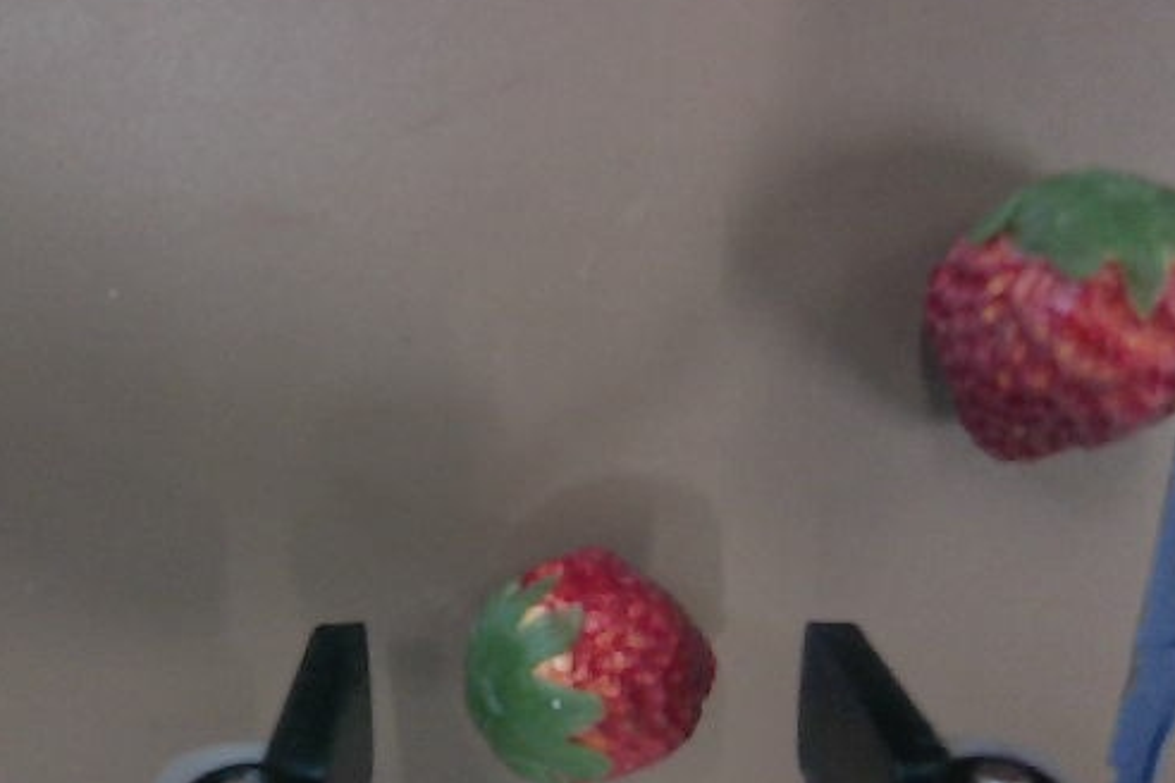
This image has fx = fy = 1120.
Does the width of the strawberry @ x=591, y=671 exceed 70 millimeters? no
How far away from the viewer does the strawberry @ x=591, y=671 sit? 140 millimeters
